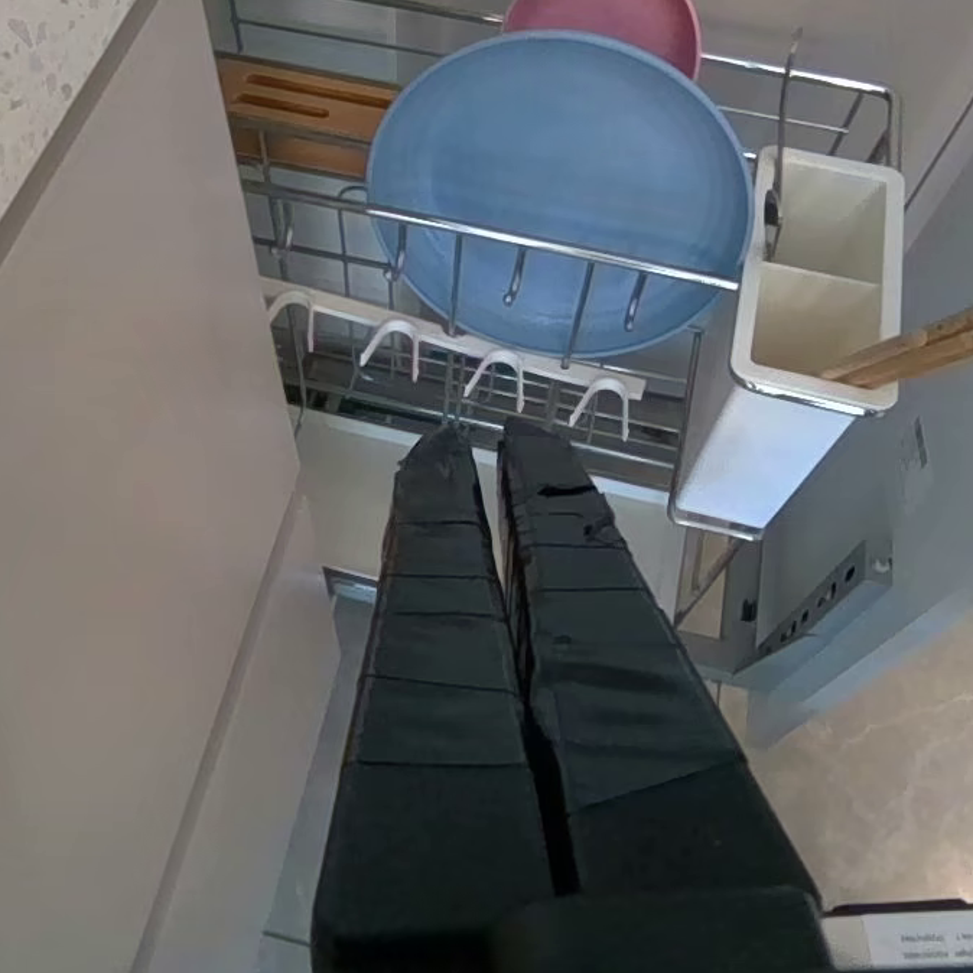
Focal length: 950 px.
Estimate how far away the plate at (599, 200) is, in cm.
48.7
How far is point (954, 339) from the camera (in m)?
0.387
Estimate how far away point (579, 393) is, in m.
0.601
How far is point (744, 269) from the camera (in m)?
0.472
